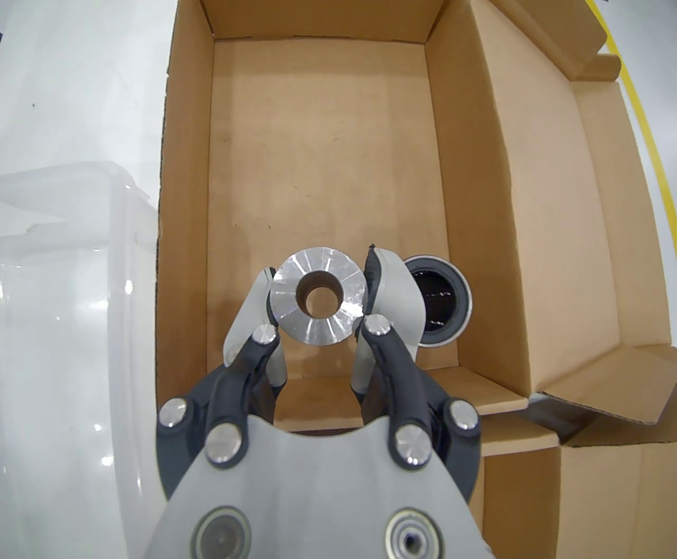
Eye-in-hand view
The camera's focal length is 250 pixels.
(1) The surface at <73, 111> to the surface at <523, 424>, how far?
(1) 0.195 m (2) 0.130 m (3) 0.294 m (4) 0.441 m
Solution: 4
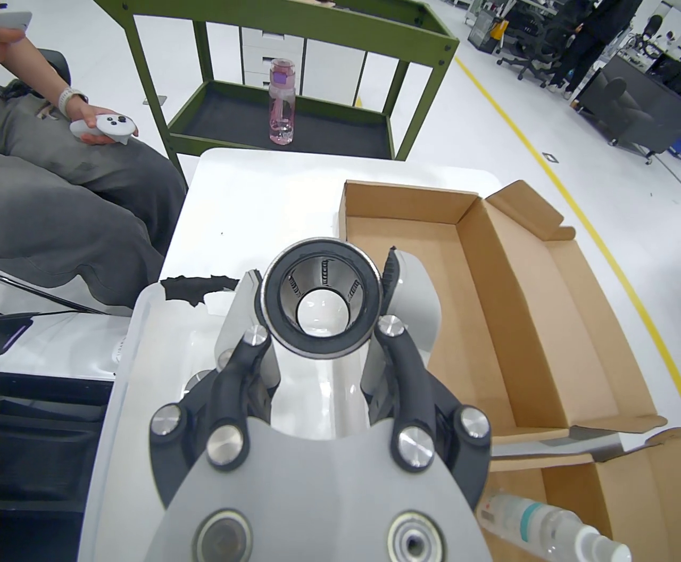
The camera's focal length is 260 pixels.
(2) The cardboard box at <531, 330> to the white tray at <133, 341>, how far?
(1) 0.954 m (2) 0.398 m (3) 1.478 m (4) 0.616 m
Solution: 2
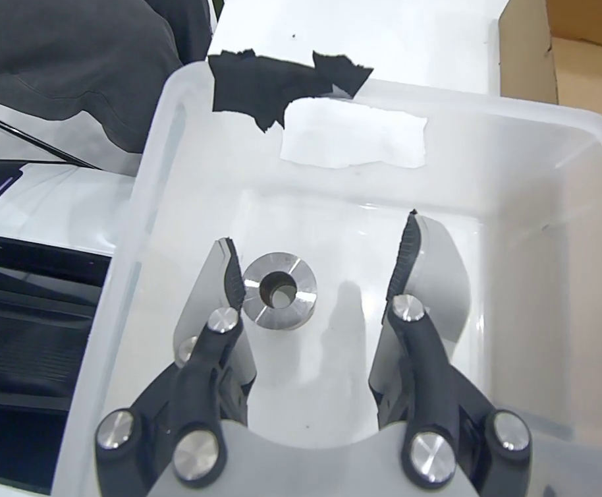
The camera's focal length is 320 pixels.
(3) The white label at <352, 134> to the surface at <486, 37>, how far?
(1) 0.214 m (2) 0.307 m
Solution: 1
